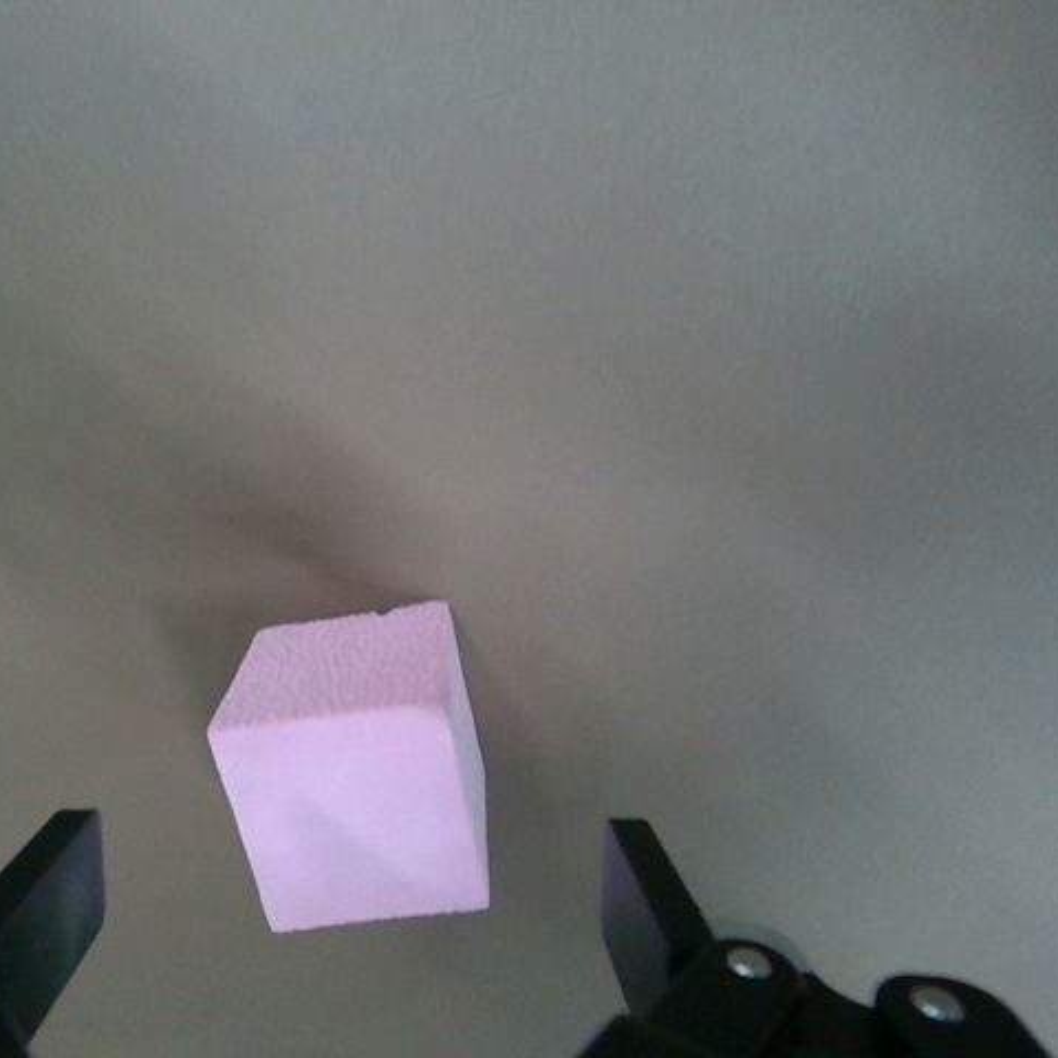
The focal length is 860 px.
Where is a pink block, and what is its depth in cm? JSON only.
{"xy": [344, 748], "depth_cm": 19.4}
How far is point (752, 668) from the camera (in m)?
0.253
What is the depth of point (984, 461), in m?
0.227
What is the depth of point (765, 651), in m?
0.251
